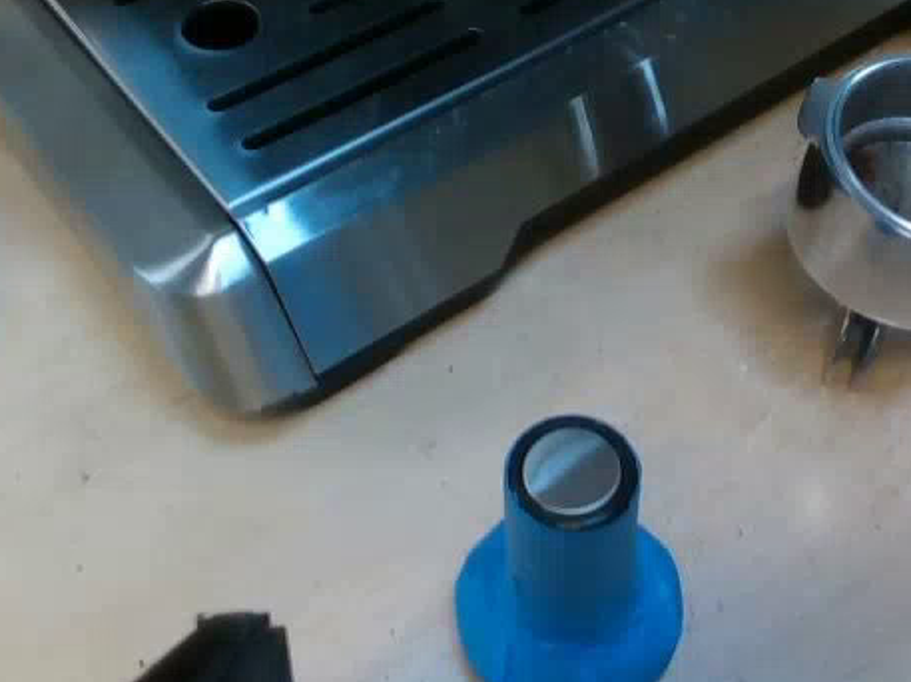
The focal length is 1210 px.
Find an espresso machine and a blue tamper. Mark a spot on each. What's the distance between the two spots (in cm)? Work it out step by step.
Espresso machine: at (313, 120), depth ≈ 28.6 cm
Blue tamper: at (571, 603), depth ≈ 23.4 cm
Offset in the image plane ≈ 12.2 cm
Depth offset = 28.6 − 23.4 = 5.2 cm
Total distance = √(offset in the image plane² + depth offset²) = √(12.2² + 5.2²) = 13.3 cm
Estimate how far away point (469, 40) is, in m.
0.302
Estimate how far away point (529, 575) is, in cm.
23.0
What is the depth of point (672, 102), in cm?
31.8
